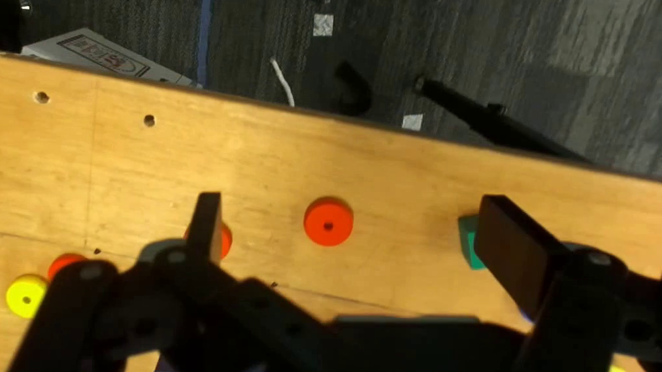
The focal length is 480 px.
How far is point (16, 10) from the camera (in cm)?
122.4
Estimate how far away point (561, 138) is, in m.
1.272
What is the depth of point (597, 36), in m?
1.181
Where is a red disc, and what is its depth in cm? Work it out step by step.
Location: (327, 219)
Edge pixels: (328, 197), (328, 246)
Size in the image = 246 - 197 = 49 px
Physical size: about 3.8 cm
Depth = focal length * physical size / size in the image = 480 * 3.8 / 49 = 37.2 cm
